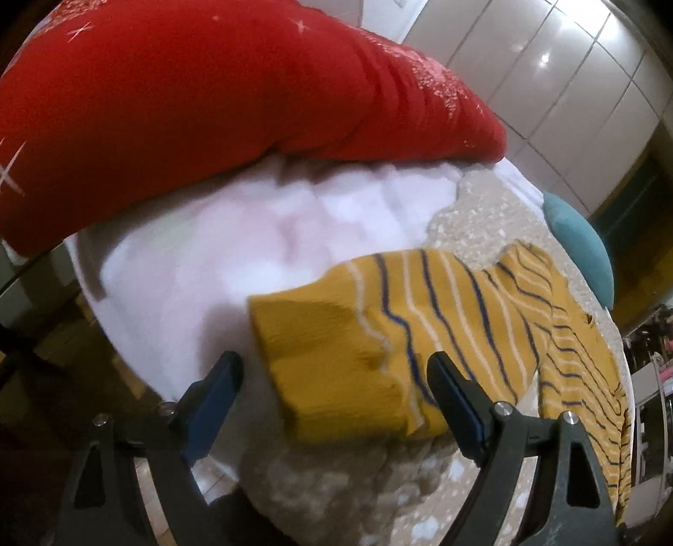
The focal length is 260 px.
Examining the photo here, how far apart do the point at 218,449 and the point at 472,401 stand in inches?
4.05

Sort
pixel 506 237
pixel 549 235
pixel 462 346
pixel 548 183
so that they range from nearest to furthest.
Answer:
1. pixel 462 346
2. pixel 506 237
3. pixel 549 235
4. pixel 548 183

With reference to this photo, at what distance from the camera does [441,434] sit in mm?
114

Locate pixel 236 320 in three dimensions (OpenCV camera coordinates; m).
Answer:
(-0.046, 0.022, 0.113)

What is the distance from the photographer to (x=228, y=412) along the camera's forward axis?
9.3 cm

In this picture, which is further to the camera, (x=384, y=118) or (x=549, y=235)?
(x=549, y=235)

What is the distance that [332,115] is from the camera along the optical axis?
16.7cm

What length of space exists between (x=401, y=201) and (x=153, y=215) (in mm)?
218

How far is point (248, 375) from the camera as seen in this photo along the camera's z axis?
102mm

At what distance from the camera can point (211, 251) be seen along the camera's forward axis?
127 millimetres

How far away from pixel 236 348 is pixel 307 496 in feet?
0.241

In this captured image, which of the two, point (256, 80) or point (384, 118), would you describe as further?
point (384, 118)

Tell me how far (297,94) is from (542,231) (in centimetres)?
63.4

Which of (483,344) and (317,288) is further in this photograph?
(483,344)

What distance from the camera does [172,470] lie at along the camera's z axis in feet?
0.132

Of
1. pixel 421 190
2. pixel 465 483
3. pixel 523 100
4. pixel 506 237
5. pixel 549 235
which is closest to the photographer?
pixel 465 483

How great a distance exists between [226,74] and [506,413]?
183 millimetres

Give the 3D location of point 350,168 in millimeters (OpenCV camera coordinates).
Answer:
(15, -110, 262)

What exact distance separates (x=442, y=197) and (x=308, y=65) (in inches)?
9.94

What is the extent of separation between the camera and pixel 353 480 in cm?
8.9

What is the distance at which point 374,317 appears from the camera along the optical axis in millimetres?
133

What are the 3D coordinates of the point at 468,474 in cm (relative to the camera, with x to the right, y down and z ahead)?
(7.8, 11.8, 10.5)

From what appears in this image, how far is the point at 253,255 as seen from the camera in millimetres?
136
